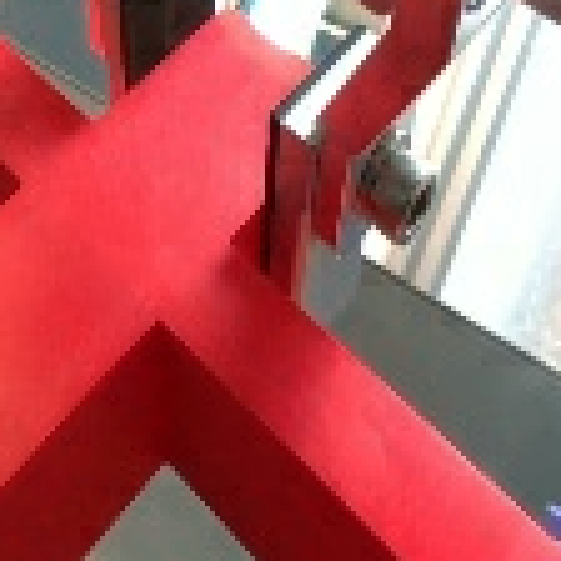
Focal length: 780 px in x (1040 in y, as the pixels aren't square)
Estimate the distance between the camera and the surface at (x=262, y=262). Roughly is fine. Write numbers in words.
Thirteen centimetres
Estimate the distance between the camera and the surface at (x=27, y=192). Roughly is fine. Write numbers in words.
Twelve centimetres
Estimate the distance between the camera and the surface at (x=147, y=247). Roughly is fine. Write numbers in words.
Eleven centimetres
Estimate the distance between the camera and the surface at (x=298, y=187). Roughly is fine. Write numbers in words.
Twelve centimetres
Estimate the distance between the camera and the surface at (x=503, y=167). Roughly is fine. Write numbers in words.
Sixty-nine centimetres
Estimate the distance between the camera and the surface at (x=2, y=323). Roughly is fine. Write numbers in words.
Ten centimetres
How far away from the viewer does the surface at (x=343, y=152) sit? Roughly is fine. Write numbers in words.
Eleven centimetres
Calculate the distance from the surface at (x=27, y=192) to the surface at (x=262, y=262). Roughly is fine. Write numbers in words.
Four centimetres
